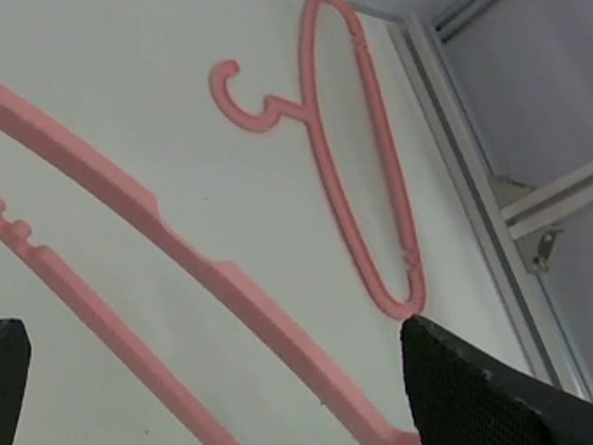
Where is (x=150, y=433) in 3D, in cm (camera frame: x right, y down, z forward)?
(-9.6, 13.9, 43.3)

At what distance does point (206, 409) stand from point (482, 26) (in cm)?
72.7

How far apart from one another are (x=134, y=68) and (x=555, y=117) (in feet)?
1.885

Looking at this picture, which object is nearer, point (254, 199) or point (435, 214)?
point (254, 199)

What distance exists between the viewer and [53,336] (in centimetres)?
42.0

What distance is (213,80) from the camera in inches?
24.92

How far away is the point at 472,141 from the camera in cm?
82.4

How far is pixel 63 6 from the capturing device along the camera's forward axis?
0.558 meters

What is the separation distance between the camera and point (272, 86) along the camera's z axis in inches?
27.14

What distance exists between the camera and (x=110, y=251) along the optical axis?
1.566ft

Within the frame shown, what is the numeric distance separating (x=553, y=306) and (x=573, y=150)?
0.757 ft

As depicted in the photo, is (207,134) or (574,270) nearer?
(207,134)

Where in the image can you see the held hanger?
(188, 258)

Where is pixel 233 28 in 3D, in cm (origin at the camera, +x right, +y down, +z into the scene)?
(-6.5, -19.6, 69.2)

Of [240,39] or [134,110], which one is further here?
[240,39]

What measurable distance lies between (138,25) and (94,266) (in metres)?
0.253

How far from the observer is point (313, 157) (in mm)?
679

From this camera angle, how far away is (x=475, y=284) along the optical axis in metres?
0.759
